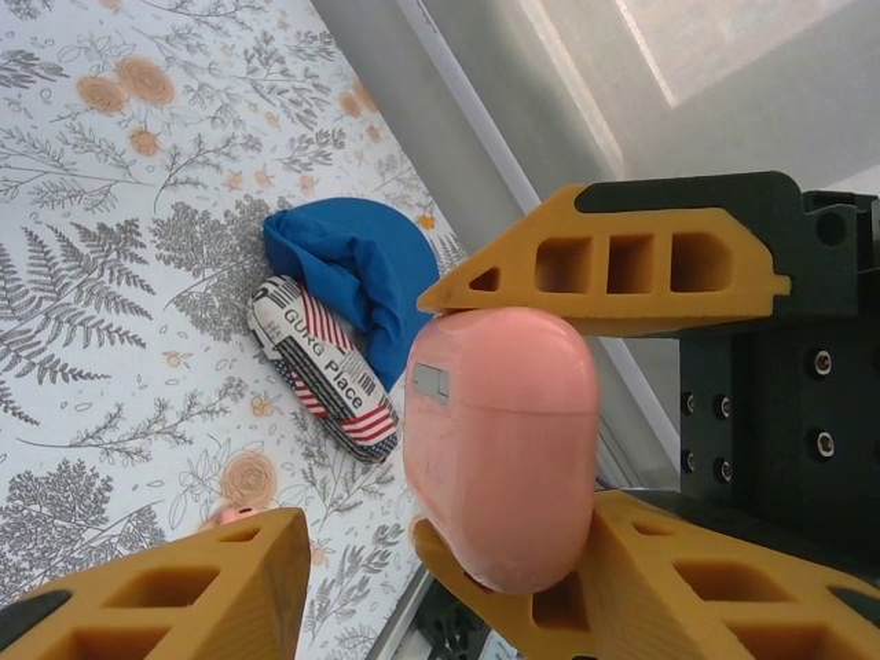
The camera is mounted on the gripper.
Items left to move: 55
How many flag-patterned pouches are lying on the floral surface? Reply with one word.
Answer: One
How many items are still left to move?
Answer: There are 55 items left to move.
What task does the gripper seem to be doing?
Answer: It seems to be picking up or moving a small pink case.
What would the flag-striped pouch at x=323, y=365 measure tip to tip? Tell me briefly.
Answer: I'd guess 158mm.
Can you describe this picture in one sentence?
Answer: A gripper with yellow-orange fingers holds a rounded pink case above a surface with a floral pattern, where a blue fabric item and a pouch with flag prints are lying.
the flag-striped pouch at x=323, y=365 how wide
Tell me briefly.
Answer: Somewhere near 61mm.
